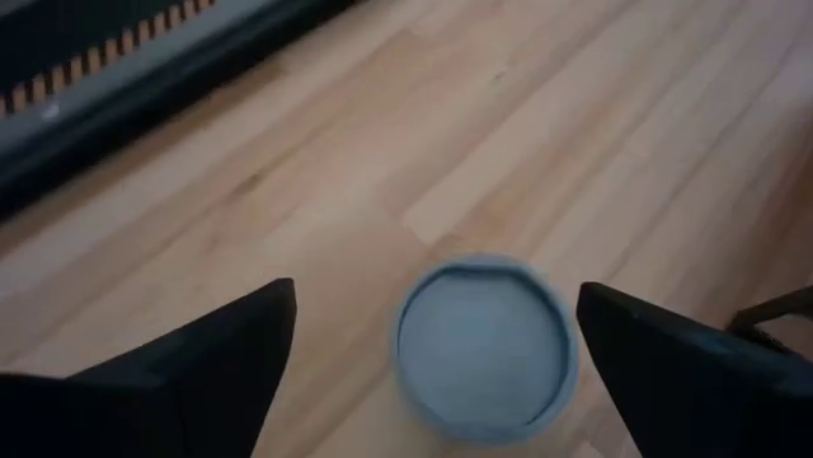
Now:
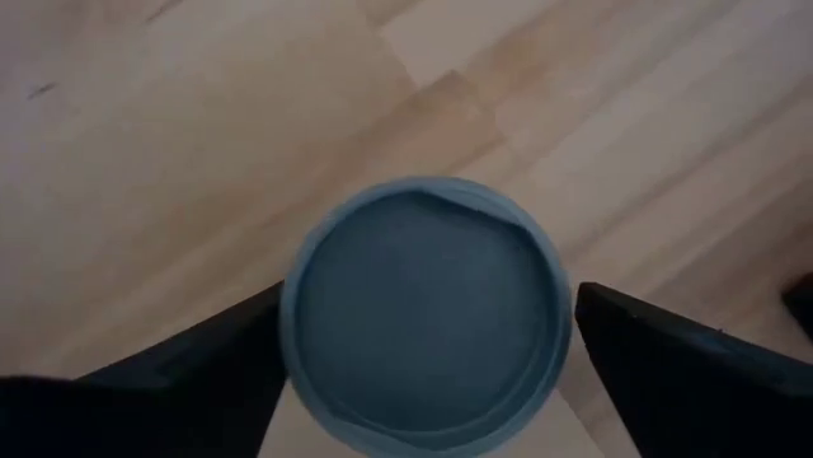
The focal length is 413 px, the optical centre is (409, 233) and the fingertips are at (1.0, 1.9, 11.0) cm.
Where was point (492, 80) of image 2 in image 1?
[474, 233]
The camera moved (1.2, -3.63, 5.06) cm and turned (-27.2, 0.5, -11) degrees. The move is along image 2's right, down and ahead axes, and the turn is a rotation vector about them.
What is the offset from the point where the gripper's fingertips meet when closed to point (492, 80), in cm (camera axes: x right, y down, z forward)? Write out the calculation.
Same point in image 1: (474, 233)
Lens distortion: small
Corrected for the turn = (474, 233) rotated by (27.2, -0.5, 11) degrees = (497, 37)
Disparity in y = 37 - 80 = -43 px
Pixels from centre = 37 - 233 = -196 px
Depth = (focal length × move down - pixels from centre × move ahead) / disparity = (413 × (-3.63) - (-196) × 5.06) / (-43) = (-1499.19 - (-991.76)) / (-43) = -507.43 / (-43) = 11.8 cm
Right of the camera = (x - centre x) × depth / focal length = (492 - 409) × 11.8 / 413 = 2.4 cm
Down from the camera = (y - centre y) × depth / focal length = (80 - 233) × 11.8 / 413 = -4.4 cm
Offset = (right, down, depth) - fingertips = (2.4, -4.4, 11.8) - (1.0, 1.9, 11.0) = (1.4, -6.3, 0.8) cm
Between the fingers? no
